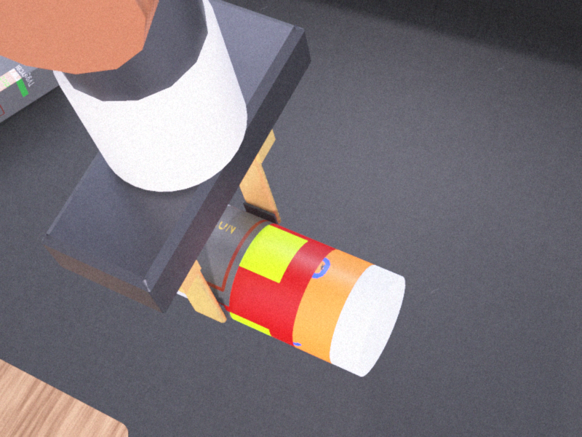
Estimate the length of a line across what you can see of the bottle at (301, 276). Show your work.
Real size ≈ 5.1 cm
Edges: (275, 337), (317, 241)
Apparent size = √((317 - 275)² + (337 - 241)²) = 105 px
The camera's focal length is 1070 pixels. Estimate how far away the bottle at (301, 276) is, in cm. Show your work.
Distance = focal length × real size / apparent size = 1070 × 5.1 / 105 = 52.0 cm
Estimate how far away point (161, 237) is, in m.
0.407
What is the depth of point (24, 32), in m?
0.308
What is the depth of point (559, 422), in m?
0.756
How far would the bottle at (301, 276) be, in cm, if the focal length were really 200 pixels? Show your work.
Distance = focal length × real size / apparent size = 200 × 5.1 / 105 = 9.7 cm
